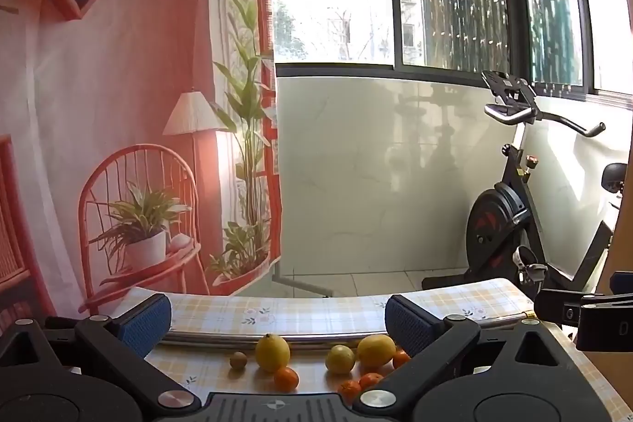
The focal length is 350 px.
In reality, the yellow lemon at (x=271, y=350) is two inches wide.
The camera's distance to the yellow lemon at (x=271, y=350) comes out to nineteen inches.
